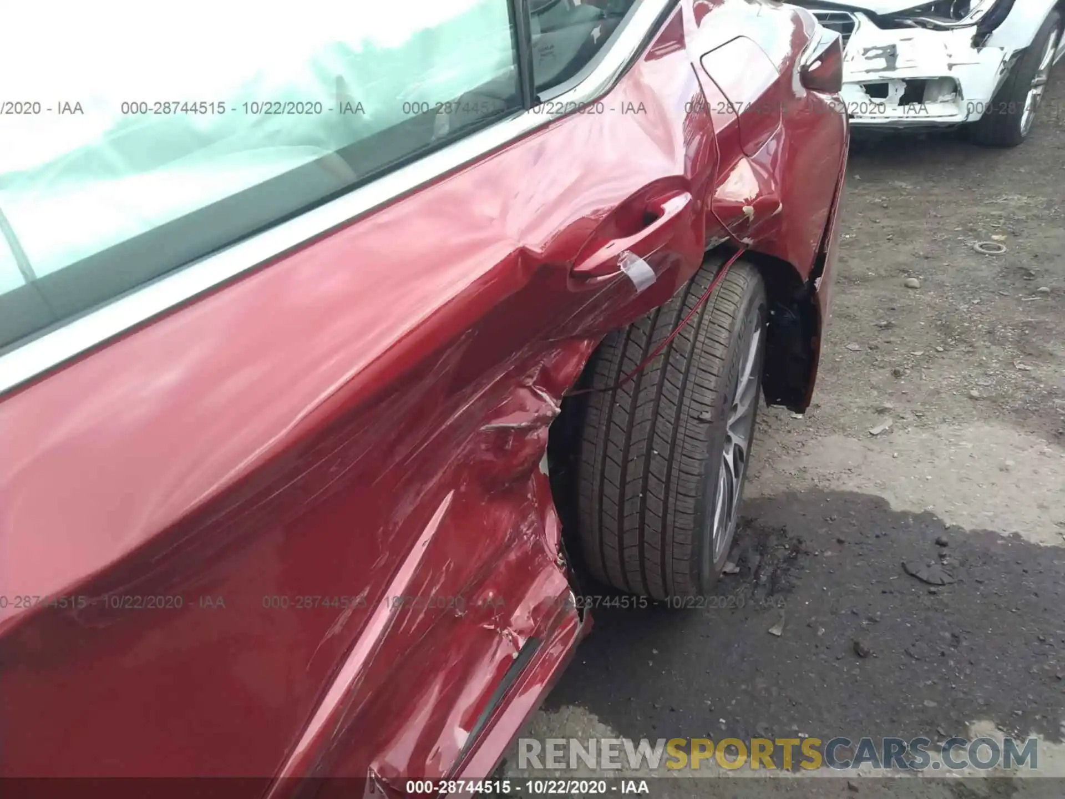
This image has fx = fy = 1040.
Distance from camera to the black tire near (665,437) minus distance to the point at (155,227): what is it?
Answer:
0.64 m
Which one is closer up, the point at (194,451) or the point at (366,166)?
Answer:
The point at (194,451)
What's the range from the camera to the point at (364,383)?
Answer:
1.37 m
